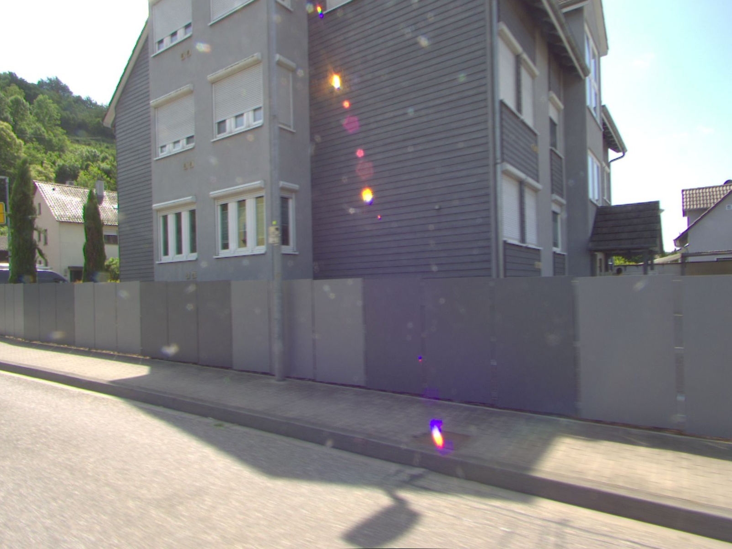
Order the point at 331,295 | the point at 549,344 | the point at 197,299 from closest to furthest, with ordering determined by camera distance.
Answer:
the point at 549,344 → the point at 331,295 → the point at 197,299

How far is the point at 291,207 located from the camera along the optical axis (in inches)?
403

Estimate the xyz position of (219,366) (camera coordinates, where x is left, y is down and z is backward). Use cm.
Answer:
(249, 151, -785)

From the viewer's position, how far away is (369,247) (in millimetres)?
9650

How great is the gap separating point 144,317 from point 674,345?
8836 millimetres

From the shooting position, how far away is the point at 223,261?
1070 cm

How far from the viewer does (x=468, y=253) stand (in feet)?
27.2

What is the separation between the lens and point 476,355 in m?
5.12

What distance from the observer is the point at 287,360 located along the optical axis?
22.3 ft

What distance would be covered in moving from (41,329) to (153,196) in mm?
5017

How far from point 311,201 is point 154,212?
15.4 ft

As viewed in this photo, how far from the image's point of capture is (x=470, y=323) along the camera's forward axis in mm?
5193

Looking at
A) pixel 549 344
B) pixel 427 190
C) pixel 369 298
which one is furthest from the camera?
pixel 427 190

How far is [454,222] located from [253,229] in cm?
451

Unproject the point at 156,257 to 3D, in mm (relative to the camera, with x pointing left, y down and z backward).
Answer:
(6646, -513, -14781)

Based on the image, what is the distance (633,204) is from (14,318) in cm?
1793

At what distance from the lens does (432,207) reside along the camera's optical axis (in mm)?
8714

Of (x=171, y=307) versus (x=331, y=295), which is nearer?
(x=331, y=295)

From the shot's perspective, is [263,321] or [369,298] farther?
[263,321]

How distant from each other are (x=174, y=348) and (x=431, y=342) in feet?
17.4

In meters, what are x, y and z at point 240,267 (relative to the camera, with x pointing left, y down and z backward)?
(2.79, -0.15, -10.32)

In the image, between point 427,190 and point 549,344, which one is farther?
point 427,190

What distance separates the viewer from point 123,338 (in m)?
9.50
